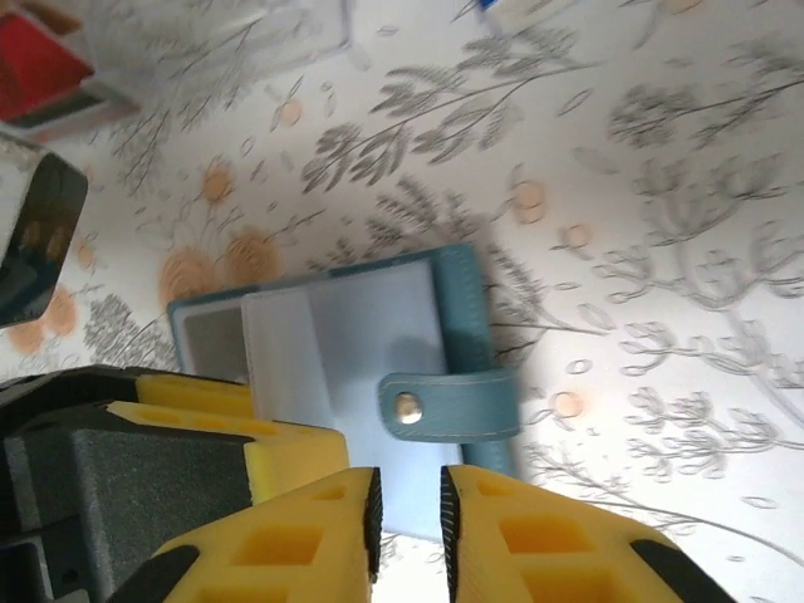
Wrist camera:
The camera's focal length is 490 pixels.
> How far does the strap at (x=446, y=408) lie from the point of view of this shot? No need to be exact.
I'd estimate 0.15 meters.
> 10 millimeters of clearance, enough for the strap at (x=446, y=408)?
nope
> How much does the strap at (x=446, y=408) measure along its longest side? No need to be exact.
It's 0.04 meters long.
